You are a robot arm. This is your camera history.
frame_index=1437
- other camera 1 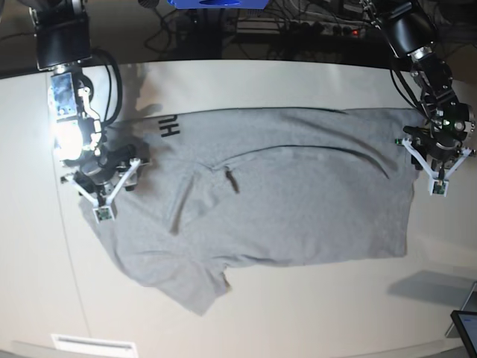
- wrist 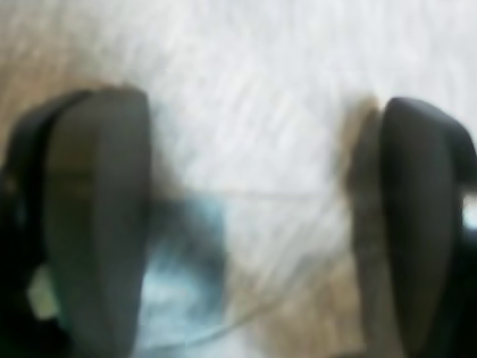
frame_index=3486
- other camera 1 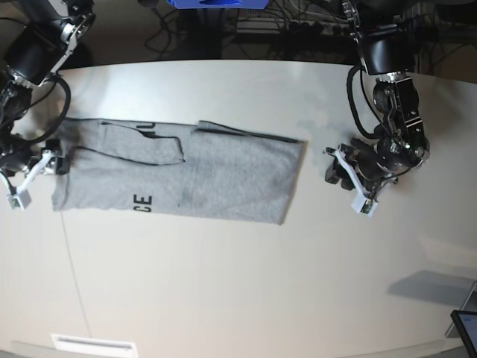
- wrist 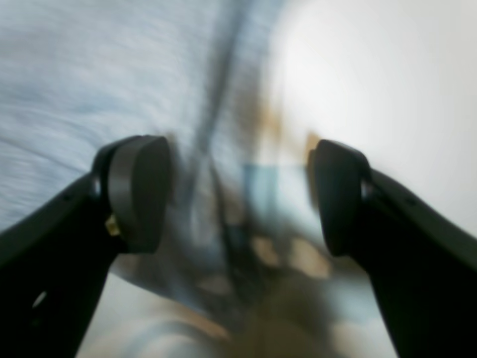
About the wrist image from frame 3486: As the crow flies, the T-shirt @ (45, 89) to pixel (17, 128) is 2.7 cm.
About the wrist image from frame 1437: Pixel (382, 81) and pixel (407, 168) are 2.6 cm apart.
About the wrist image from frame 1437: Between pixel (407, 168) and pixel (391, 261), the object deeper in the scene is pixel (391, 261).
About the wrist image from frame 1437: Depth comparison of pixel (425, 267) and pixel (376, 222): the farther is pixel (376, 222).
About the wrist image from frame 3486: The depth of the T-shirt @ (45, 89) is 13.9 cm.
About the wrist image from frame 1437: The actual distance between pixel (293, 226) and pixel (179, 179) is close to 2.3 cm.
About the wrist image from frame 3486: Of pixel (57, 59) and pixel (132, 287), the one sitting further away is pixel (132, 287).
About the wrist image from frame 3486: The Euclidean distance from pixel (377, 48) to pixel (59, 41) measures 15.3 cm.
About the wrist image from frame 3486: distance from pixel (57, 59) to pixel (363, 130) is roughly 15.6 cm
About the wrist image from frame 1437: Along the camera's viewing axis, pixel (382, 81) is 11.5 cm out.
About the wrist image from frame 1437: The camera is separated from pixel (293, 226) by 11.6 cm.
